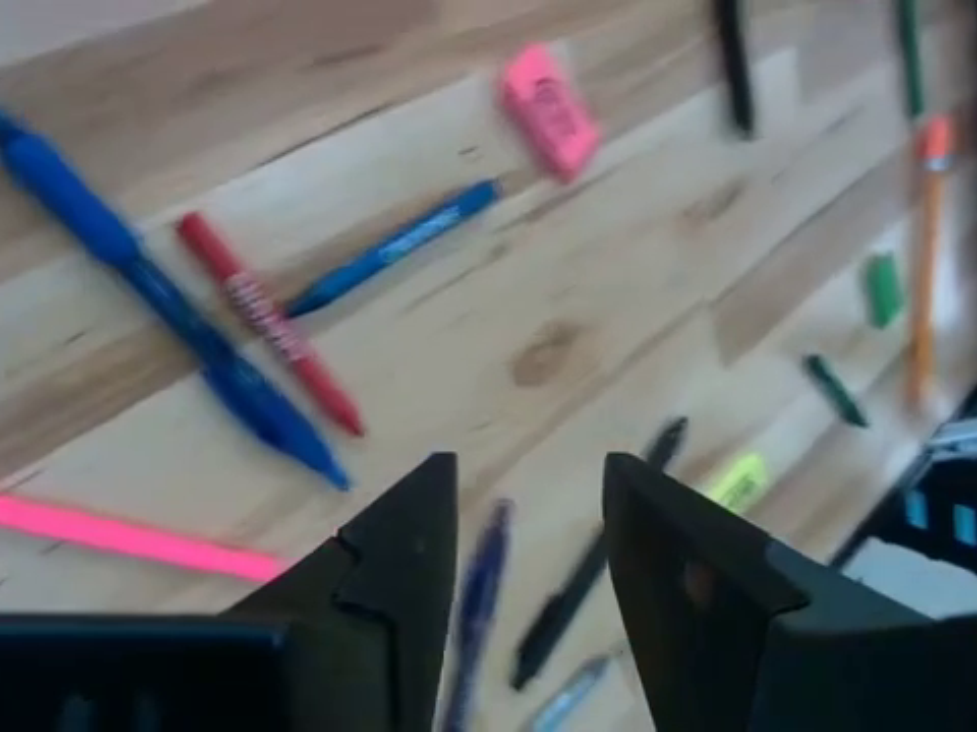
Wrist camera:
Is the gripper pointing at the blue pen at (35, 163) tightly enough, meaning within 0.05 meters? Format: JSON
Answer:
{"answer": false}
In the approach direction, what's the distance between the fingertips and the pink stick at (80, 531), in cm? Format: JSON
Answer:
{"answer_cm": 6.1}
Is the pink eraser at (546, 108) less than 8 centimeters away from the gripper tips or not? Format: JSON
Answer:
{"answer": false}
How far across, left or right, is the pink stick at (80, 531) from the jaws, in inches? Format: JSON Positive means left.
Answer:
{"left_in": 4.9}
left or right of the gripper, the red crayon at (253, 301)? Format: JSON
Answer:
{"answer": "left"}
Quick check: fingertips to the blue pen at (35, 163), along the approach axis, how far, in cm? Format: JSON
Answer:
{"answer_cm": 7.4}
